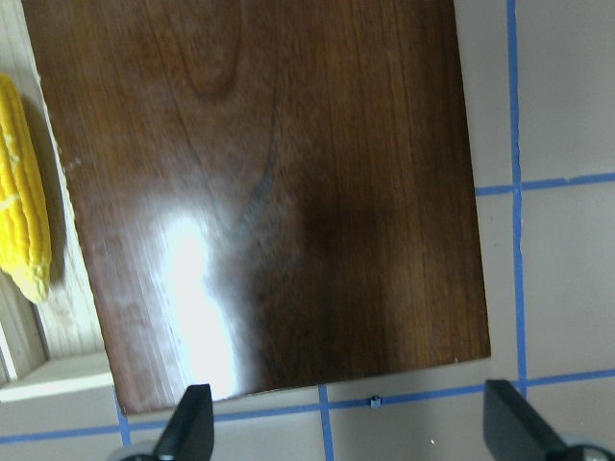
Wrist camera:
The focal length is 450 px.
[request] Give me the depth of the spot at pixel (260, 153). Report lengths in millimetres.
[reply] approx. 285mm
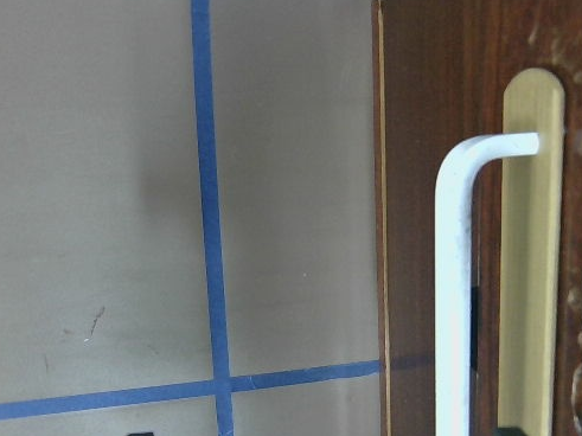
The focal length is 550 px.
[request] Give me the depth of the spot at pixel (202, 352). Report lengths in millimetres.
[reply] approx. 338mm
